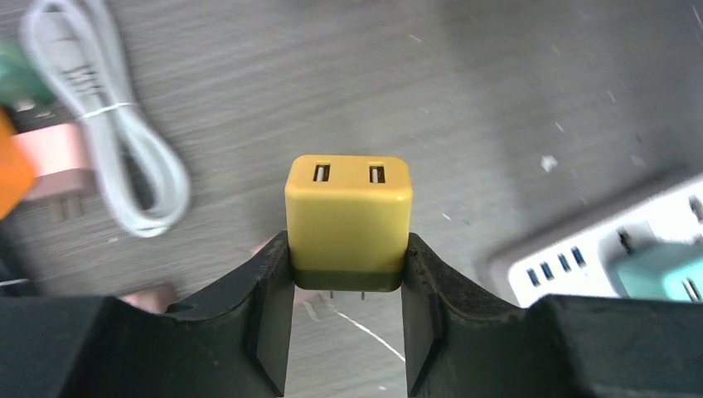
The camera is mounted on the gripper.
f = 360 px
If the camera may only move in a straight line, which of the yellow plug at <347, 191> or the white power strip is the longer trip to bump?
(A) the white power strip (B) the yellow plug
(A) the white power strip
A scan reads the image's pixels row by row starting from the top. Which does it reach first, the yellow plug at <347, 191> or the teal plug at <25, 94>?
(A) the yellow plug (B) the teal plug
(B) the teal plug
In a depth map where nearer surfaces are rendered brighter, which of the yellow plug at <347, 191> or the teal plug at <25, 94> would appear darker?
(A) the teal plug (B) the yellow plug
(A) the teal plug
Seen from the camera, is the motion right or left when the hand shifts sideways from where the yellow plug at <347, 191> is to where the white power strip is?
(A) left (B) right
(B) right
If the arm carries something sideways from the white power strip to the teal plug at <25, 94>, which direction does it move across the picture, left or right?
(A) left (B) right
(A) left
